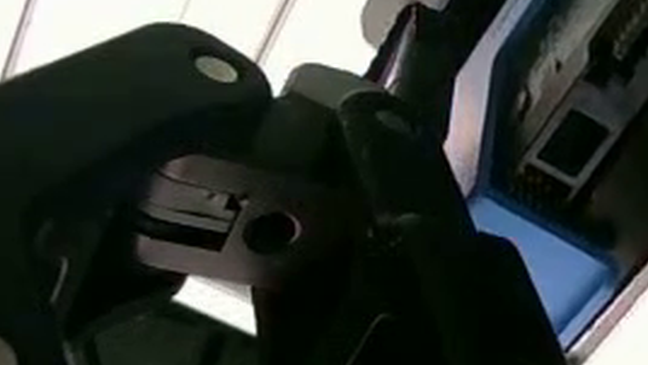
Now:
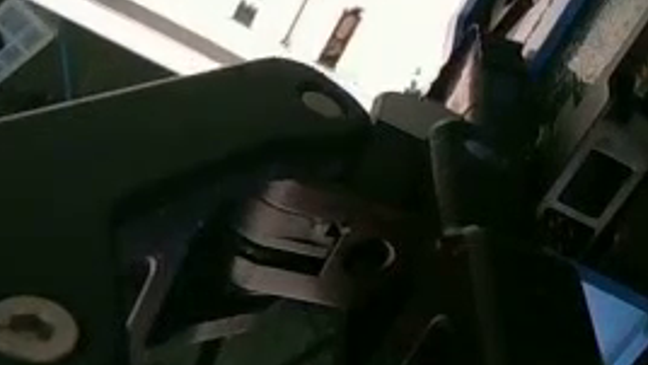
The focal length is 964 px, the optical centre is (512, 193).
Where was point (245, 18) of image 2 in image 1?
hidden
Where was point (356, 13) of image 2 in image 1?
hidden
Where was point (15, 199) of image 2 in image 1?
on the gripper
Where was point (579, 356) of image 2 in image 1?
on the gripper
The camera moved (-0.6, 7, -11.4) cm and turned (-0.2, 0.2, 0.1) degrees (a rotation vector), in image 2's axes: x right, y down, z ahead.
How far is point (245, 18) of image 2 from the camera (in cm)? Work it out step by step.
Match in image 1: hidden, so can't triangulate
Depth ~ 41.8 cm
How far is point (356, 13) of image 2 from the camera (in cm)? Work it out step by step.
Match in image 1: hidden, so can't triangulate
Depth ~ 41.5 cm
